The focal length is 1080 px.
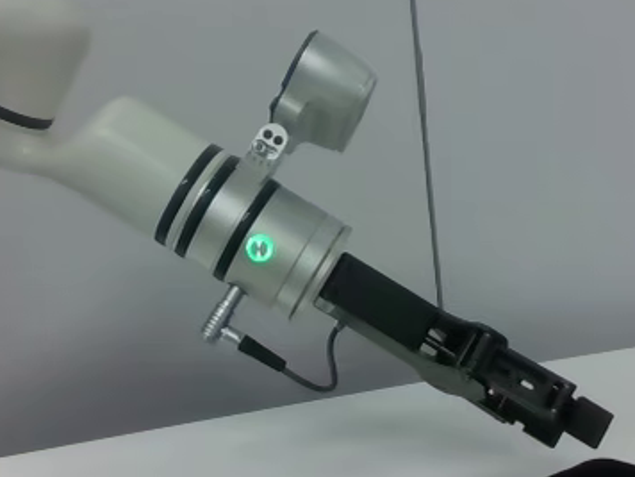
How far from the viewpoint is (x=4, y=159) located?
52.1 cm

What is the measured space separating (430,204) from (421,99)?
0.267 ft

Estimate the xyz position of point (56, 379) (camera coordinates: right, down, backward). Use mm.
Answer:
(-202, 109, -838)

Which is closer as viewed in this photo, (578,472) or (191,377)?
(578,472)

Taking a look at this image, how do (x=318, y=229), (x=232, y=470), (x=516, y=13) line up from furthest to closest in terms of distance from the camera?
(x=516, y=13) > (x=232, y=470) > (x=318, y=229)

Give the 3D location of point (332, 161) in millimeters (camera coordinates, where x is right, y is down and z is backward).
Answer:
(11, -58, -808)

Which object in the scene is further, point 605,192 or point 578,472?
point 605,192

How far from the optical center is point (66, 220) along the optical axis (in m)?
0.81

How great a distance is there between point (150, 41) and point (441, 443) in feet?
1.13

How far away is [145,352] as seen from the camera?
0.84m

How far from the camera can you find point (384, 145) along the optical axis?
0.81m

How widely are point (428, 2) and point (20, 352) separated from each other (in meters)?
0.40

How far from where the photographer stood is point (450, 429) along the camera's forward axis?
2.293 feet

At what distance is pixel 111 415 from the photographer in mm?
849

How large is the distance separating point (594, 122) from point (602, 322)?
0.529 feet

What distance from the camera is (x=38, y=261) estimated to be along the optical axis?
0.81m

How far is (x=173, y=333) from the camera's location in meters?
0.84

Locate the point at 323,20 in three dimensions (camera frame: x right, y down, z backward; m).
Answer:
(0.004, -0.157, -0.777)

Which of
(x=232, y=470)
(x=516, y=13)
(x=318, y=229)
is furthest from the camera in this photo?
(x=516, y=13)

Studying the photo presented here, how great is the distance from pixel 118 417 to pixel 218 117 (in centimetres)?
25.0

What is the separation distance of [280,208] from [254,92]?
276 millimetres

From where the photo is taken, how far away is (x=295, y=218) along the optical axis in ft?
1.74
